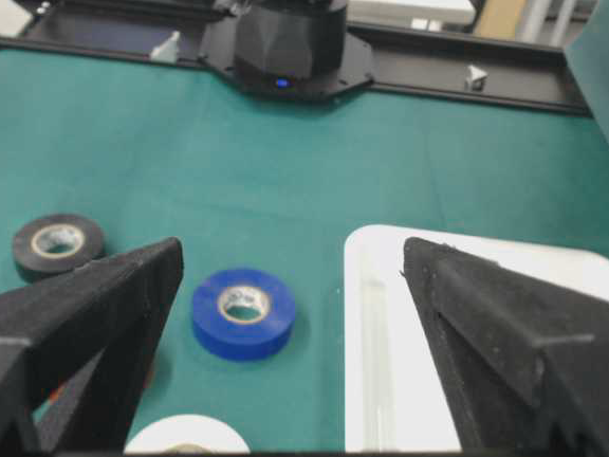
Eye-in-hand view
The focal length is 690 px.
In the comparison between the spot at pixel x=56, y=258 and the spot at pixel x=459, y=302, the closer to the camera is the spot at pixel x=459, y=302.
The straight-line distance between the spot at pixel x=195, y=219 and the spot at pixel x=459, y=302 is forty-six centimetres.
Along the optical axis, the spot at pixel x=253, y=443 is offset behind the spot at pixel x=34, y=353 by thirty-three centimetres.
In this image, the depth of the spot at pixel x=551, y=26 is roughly two hundred thirty-three centimetres.
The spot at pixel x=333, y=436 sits forty-two centimetres from the camera.
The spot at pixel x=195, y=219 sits fifty-seven centimetres from the camera.
